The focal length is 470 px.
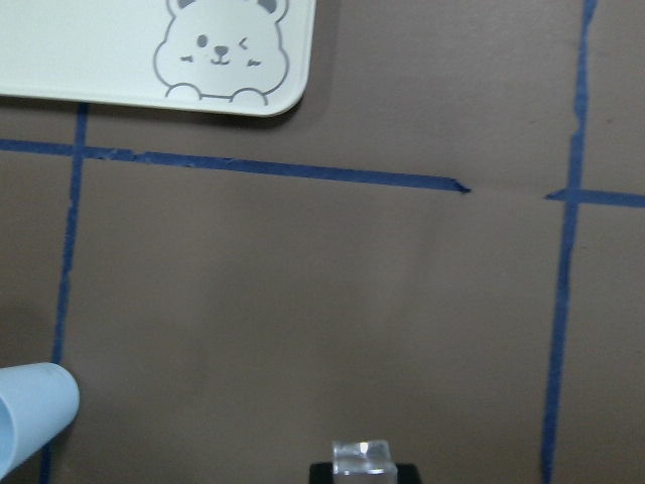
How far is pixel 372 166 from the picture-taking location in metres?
0.363

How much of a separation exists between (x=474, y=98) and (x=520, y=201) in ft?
0.281

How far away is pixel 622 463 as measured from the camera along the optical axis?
0.337 meters

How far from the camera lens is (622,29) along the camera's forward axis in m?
0.343

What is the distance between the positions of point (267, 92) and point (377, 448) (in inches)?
11.48

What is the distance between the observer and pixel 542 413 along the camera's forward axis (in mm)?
344

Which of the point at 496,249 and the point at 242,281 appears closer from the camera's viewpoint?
the point at 496,249

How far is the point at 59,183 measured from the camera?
39.4cm

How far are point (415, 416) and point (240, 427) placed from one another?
138 mm

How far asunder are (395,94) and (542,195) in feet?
0.442

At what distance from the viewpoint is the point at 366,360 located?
361 mm

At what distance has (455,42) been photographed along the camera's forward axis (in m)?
0.357

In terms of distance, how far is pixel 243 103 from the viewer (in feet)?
1.228

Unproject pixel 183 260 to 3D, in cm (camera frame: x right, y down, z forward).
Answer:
(-11.4, 1.6, 38.0)

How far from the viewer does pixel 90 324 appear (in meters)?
0.389

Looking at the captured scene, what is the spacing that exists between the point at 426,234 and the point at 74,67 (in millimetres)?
325

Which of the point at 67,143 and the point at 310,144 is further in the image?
the point at 67,143

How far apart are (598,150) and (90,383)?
0.440m

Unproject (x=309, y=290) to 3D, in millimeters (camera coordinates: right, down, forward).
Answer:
(-11, 40, 367)

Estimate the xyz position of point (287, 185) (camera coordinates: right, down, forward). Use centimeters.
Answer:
(-2.9, -4.4, 37.1)
